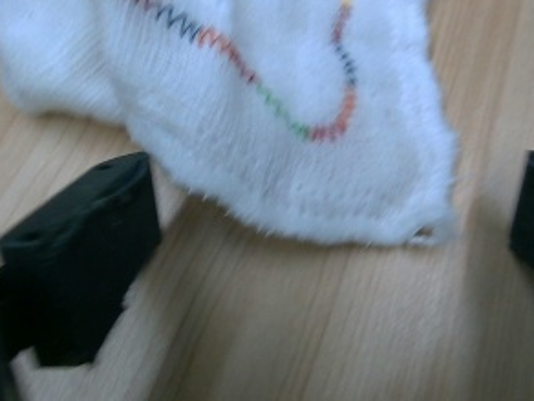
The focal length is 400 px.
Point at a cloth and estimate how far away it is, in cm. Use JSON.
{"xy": [255, 65], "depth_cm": 9.9}
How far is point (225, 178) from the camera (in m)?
0.093
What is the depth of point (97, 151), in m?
0.107
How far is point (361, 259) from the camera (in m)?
0.096
